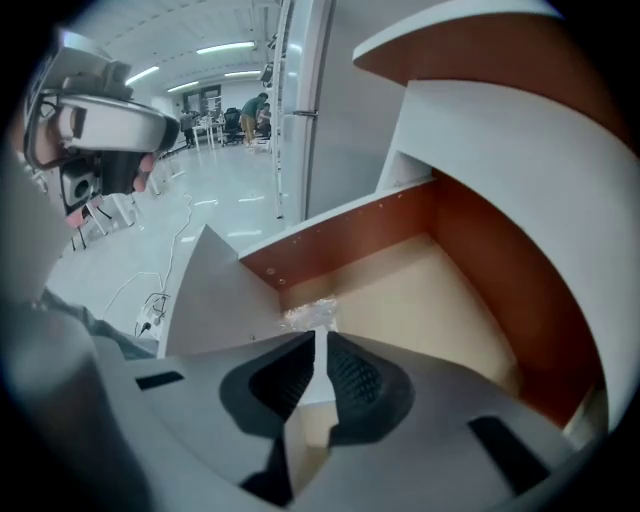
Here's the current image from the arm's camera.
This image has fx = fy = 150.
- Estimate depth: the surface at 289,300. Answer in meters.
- 0.227 m
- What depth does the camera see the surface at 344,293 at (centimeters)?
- 21.3 cm
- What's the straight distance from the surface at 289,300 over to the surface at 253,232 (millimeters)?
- 934 mm
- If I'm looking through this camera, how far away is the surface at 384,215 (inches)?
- 7.1 in
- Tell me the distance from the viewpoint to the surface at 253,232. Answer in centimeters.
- 101.1 cm
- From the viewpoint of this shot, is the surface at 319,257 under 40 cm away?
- yes
